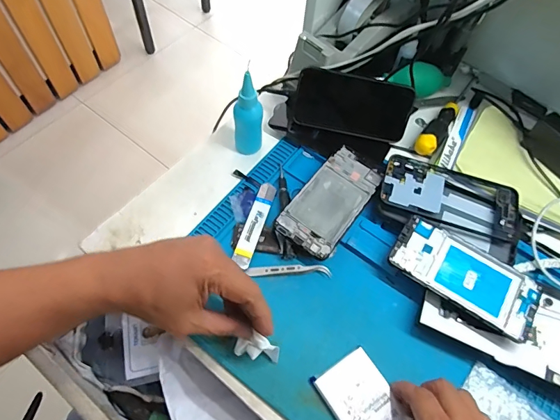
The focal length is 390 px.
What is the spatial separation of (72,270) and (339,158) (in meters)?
0.330

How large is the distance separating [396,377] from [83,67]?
5.146 ft

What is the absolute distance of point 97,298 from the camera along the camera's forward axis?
1.067 feet

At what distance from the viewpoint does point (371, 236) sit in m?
0.473

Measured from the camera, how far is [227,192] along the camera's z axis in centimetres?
49.9

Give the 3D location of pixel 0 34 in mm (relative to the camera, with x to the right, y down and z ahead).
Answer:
(-878, -551, 1238)

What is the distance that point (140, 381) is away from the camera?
442mm

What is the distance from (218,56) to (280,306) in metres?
1.746

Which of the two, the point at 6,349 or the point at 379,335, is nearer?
the point at 6,349

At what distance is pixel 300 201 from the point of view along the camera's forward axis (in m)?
0.471

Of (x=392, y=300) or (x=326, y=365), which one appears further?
(x=392, y=300)

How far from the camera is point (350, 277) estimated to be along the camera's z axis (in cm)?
44.8

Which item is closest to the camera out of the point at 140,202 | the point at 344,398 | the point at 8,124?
the point at 344,398

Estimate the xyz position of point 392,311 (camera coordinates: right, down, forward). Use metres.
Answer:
(0.123, 0.111, 0.433)

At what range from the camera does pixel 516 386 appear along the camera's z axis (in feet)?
1.321

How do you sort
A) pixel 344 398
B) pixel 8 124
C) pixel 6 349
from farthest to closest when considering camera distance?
pixel 8 124 → pixel 344 398 → pixel 6 349

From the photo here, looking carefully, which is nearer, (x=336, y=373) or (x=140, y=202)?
(x=336, y=373)

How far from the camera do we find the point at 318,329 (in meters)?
0.418

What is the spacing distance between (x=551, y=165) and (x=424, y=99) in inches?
7.45

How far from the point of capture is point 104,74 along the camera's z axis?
5.097 feet

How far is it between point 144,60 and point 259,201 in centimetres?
138.0

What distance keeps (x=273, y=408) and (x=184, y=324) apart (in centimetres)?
13.0

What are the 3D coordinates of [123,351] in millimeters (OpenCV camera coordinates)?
(-180, 163, 454)
